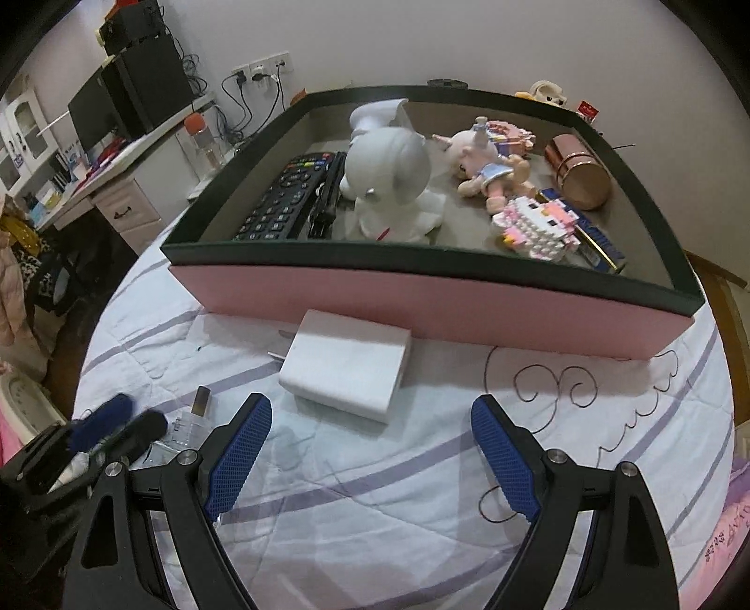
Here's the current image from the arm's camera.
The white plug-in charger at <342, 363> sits 11.4 cm from the camera.
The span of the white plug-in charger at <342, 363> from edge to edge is 4.8 cm.
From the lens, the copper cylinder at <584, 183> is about 15.2 cm away.
